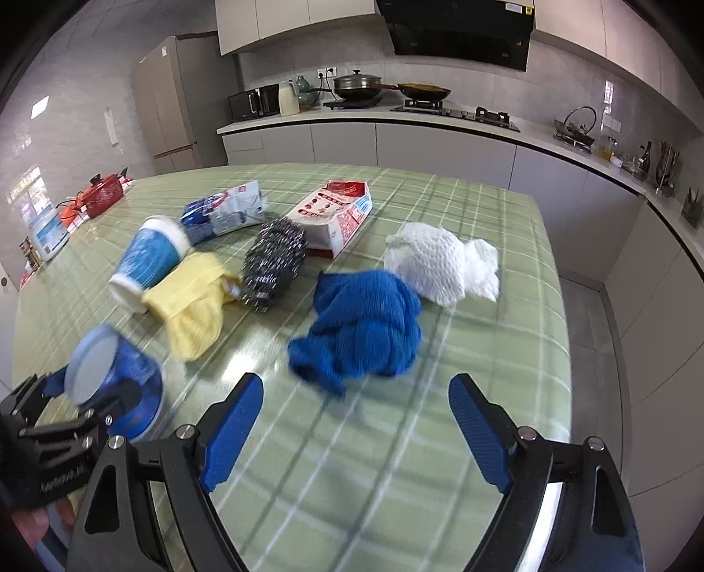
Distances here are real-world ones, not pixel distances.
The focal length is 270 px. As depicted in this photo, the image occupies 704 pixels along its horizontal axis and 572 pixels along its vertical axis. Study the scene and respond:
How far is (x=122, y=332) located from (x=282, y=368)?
188 millimetres

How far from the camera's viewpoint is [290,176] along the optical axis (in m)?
0.396

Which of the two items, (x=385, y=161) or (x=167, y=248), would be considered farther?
(x=385, y=161)

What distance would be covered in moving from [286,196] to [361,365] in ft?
0.936

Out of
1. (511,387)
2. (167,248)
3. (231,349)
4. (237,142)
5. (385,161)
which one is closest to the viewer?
(511,387)

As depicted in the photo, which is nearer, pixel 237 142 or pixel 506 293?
pixel 506 293

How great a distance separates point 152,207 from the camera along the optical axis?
1.372ft

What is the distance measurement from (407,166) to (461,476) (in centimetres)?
152.5

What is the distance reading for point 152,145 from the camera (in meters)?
1.650

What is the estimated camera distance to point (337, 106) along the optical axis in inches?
53.01

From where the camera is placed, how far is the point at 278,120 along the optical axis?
140.2cm

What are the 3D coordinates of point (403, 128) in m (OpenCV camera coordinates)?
(0.260, -0.919, 1.187)

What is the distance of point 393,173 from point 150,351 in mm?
385

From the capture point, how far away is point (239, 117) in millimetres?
1606

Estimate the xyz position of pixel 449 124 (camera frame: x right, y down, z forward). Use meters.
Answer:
(0.482, -0.902, 1.078)

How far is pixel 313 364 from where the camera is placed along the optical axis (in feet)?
0.432

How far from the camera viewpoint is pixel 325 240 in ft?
0.738
